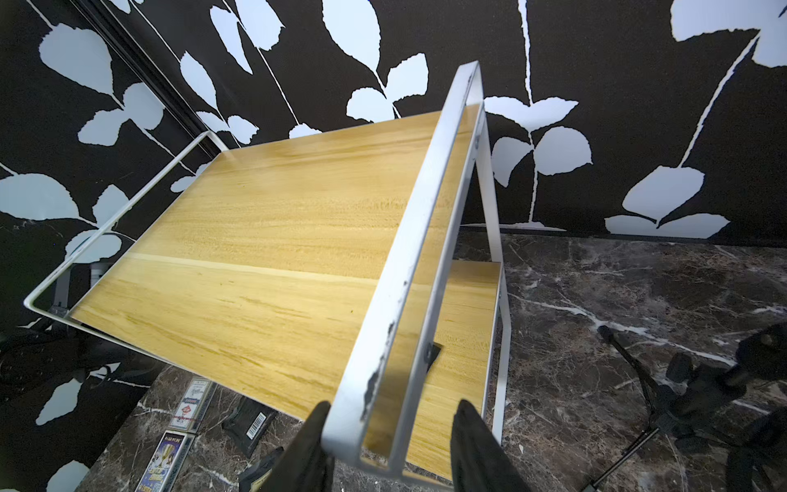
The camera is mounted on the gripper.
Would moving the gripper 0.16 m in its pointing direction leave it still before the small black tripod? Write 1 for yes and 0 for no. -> 0
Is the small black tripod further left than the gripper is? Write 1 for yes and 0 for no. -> 0
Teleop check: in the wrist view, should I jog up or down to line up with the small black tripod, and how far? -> down: 0.141 m
